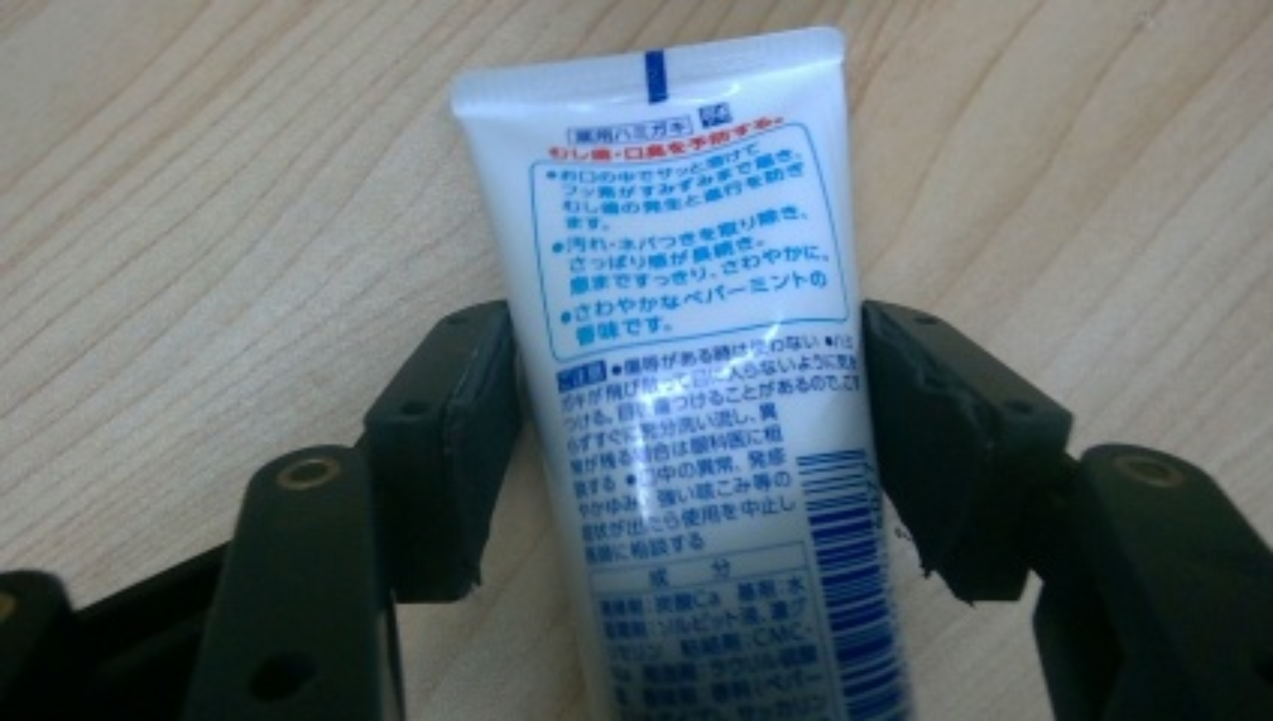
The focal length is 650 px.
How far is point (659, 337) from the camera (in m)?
0.083
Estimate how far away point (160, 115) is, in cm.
11.1
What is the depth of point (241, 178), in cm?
11.1
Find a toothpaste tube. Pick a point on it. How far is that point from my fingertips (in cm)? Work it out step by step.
Where the fingertips would meet: at (694, 372), depth: about 11.2 cm
Toothpaste tube: at (707, 395), depth: about 8.1 cm
Forward = object depth - fingertip depth = 8.1 - 11.2 = -3.1 cm
Right of the fingertips: about -0.1 cm
Down from the fingertips: about 0.2 cm
Distance = sqrt(forward^2 + right^2 + down^2) = sqrt((-3.1)^2 + (-0.1)^2 + 0.2^2) = 3.1 cm
